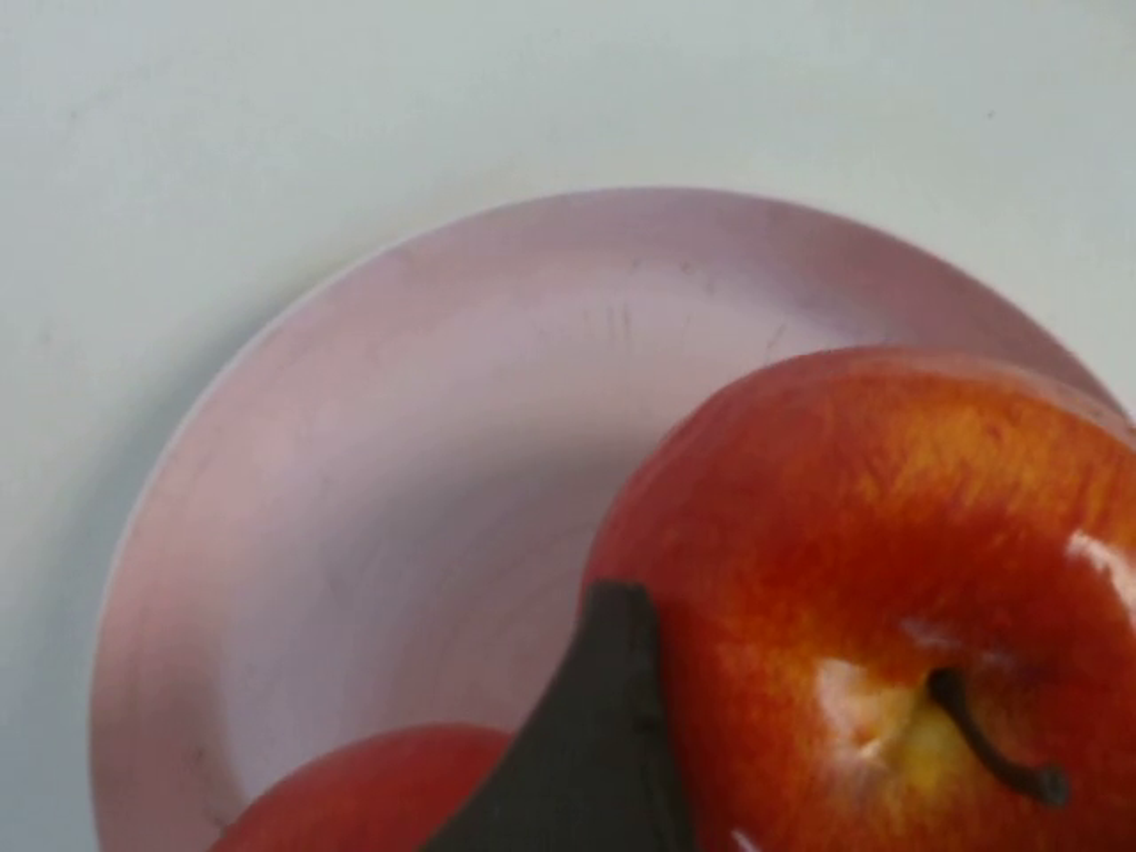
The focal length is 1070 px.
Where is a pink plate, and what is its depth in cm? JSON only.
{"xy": [357, 540], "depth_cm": 20.2}
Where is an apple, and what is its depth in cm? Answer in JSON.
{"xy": [877, 542], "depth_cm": 10.6}
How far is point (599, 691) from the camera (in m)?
0.086
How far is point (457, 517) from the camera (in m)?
0.199
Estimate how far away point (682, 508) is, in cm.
11.5
